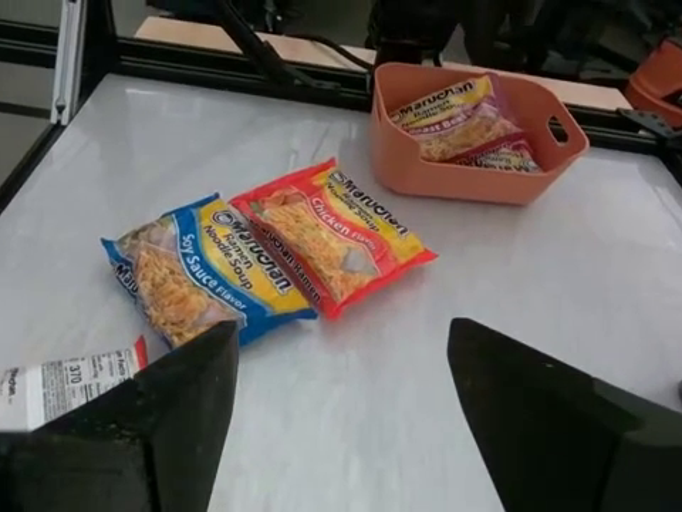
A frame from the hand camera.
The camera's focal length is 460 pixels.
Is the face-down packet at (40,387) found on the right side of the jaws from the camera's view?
No.
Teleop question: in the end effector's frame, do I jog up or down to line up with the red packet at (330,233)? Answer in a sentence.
To aim directly at the red packet at (330,233), the end effector must shift, in its own frame, down.
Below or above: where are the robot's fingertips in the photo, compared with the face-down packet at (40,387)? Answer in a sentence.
The robot's fingertips appear above the face-down packet at (40,387) in the photo.
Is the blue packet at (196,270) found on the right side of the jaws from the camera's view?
No.
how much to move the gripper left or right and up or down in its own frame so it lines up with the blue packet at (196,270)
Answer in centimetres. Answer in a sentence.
Shift 8.4 centimetres to the left and 7.2 centimetres down.
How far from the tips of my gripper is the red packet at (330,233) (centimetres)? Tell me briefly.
27.2 centimetres.
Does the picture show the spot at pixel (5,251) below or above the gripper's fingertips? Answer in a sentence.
In the picture, the spot at pixel (5,251) is above the gripper's fingertips.
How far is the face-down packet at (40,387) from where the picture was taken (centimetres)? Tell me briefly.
Maybe 25.9 centimetres.
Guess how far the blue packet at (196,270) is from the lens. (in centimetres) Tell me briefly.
33.7 centimetres, roughly.
